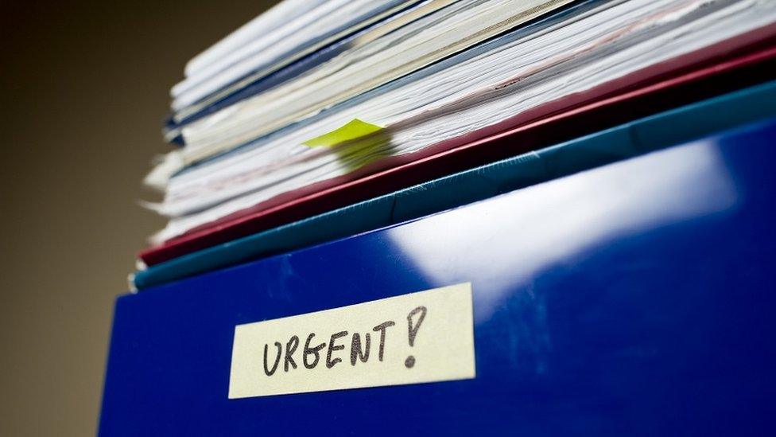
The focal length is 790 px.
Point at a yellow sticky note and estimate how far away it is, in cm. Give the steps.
Location: (358, 345)
Edges: (231, 367), (472, 329)
Size in pixels = sqrt((472 - 231)^2 + (367 - 329)^2) = 244 px
Actual size: about 7.0 cm
Distance from the camera = focal length * actual size / size in pixels = 790 * 7.0 / 244 = 22.7 cm
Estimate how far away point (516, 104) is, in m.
0.233
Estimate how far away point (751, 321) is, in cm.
17.8
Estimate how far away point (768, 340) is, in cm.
17.5
